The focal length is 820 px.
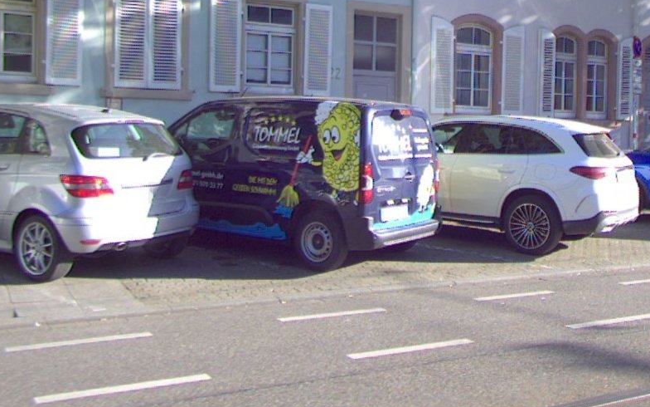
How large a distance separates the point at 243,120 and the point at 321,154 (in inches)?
45.2

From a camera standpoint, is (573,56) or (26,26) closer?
(26,26)

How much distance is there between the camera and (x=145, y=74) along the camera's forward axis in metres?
13.6

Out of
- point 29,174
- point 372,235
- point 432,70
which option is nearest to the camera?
point 29,174

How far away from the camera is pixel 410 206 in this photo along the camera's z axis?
30.0ft

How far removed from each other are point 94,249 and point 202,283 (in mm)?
1104

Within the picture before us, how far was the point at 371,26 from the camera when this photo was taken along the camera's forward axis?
51.3ft

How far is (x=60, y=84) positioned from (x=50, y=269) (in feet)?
19.1

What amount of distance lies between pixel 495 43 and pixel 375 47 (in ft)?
8.80

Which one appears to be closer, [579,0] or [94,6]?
[94,6]

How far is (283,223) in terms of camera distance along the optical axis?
905 cm

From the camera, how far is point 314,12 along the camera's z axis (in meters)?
14.7

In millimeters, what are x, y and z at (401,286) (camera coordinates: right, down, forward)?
(780, 793, 8240)

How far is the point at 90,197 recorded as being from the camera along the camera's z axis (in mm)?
7947

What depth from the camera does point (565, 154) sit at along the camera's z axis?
991cm

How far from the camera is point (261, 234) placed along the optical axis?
923 cm

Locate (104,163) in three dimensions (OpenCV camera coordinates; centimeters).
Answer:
(-207, -38, 798)

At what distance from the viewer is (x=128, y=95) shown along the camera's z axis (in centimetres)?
1356

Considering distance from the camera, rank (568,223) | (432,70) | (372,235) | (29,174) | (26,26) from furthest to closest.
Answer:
(432,70), (26,26), (568,223), (372,235), (29,174)

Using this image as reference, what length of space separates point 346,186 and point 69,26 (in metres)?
6.61

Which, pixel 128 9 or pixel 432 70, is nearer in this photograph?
pixel 128 9

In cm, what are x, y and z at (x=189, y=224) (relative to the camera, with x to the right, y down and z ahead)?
(-142, 21, 888)

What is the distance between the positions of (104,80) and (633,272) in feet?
28.5
